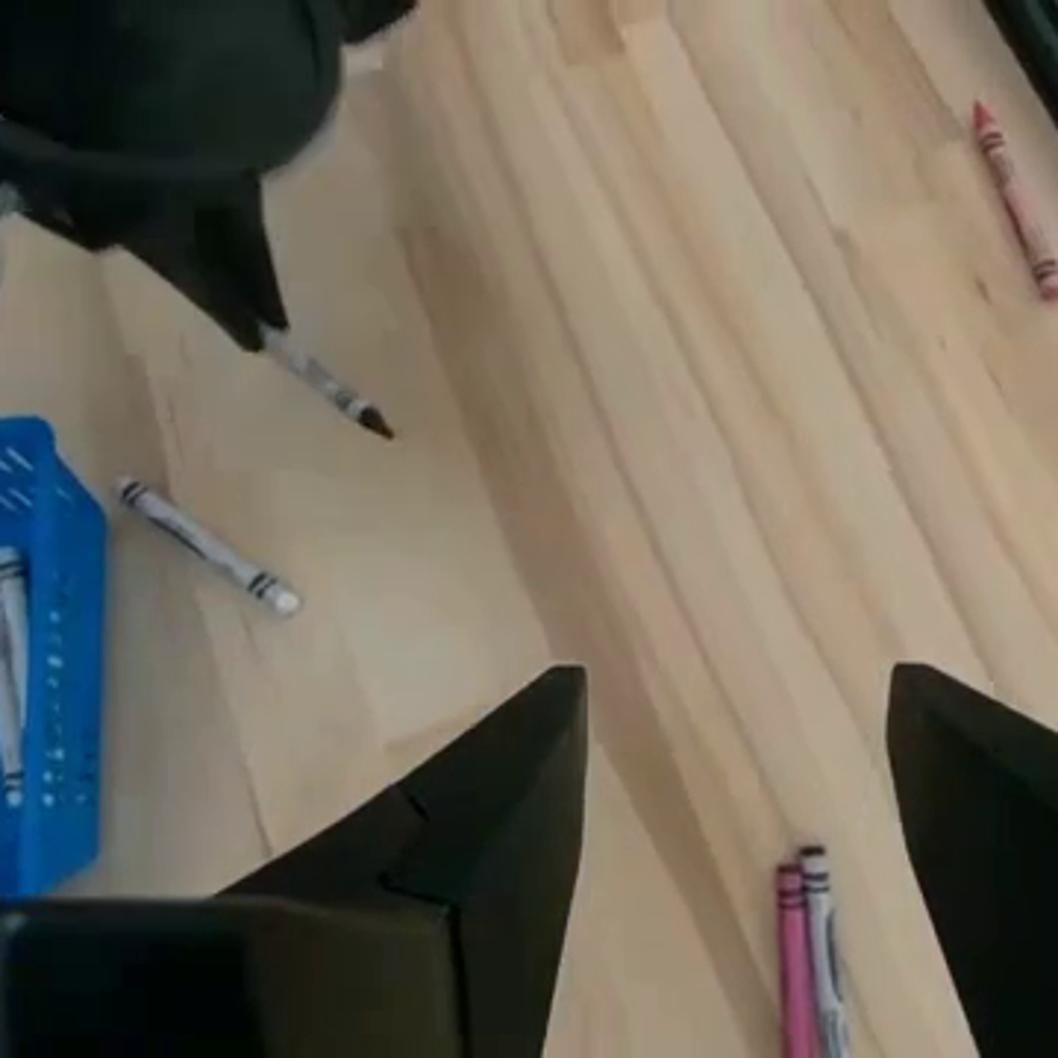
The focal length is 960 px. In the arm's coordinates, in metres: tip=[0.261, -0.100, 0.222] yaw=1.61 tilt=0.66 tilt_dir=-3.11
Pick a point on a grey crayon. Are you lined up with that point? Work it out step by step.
Grey crayon: at (824, 947)
Where the gripper would land if lowered straight down: (679, 788)
Error right in the picture ~ 0.047 m
Error up in the picture ~ -0.051 m
Picture right, in the arm's axes = (cos(yaw), sin(yaw)) = (cos(1.61), sin(1.61)) = (-0.039, 0.999)
Picture up, in the arm's axes = (-sin(yaw), cos(yaw)) = (-0.999, -0.039)
Move = error right * picture right + error up * picture up = 0.047 * (-0.039, 0.999) + (-0.051) * (-0.999, -0.039) = (0.049, 0.049) m
Target = tip + move = (0.261, -0.100) + (0.049, 0.049) = (0.310, -0.051) m
Length of the move = sqrt(0.049**2 + 0.049**2) = 0.069 m
Lined up (within 0.02 m)? 0.069 >= 0.02, so no
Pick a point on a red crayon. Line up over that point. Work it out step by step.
Red crayon: at (1015, 201)
Where the gripper would land if lowered straight down: (679, 788)
Error right in the picture ~ 0.137 m
Error up in the picture ~ 0.230 m
Picture right, in the arm's axes = (cos(yaw), sin(yaw)) = (cos(1.61), sin(1.61)) = (-0.039, 0.999)
Picture up, in the arm's axes = (-sin(yaw), cos(yaw)) = (-0.999, -0.039)
Move = error right * picture right + error up * picture up = 0.137 * (-0.039, 0.999) + 0.230 * (-0.999, -0.039) = (-0.235, 0.128) m
Target = tip + move = (0.261, -0.100) + (-0.235, 0.128) = (0.026, 0.028) m
Length of the move = sqrt((-0.235)**2 + 0.128**2) = 0.268 m
Lined up before the move (within 0.02 m)? 0.268 >= 0.02, so no
